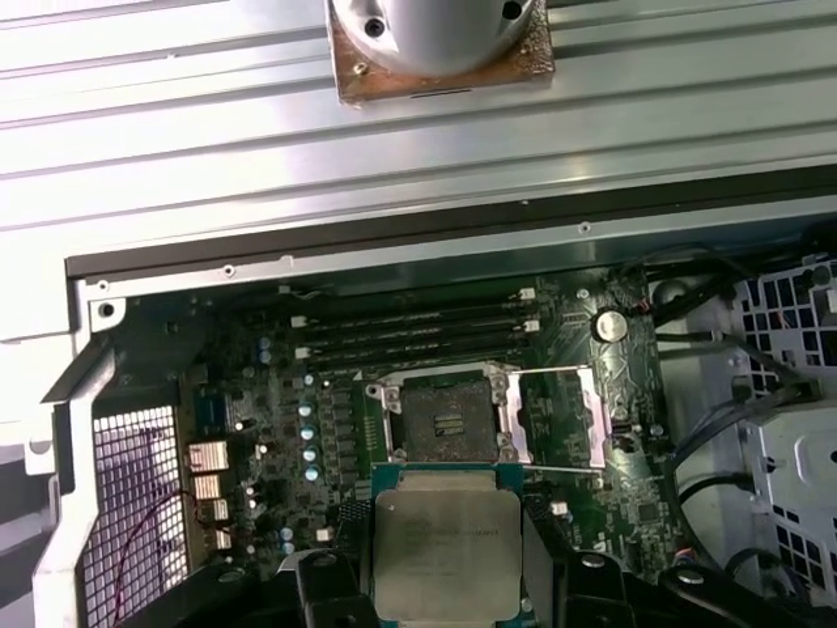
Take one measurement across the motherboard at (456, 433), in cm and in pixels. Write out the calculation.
Real size ≈ 30.2 cm
Edge pixels: (189, 448), (665, 422)
Size in pixels = √((665 - 189)² + (448 - 422)²) = 477 px
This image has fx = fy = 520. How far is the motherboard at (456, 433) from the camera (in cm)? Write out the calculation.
Distance from the camera = focal length × real size / size in pixels = 520 × 30.2 / 477 = 32.9 cm
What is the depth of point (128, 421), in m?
0.262
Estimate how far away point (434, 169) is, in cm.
37.7
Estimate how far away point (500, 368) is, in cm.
33.9
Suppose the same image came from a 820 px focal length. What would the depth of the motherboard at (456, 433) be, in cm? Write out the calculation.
Distance from the camera = focal length × real size / size in pixels = 820 × 30.2 / 477 = 51.9 cm
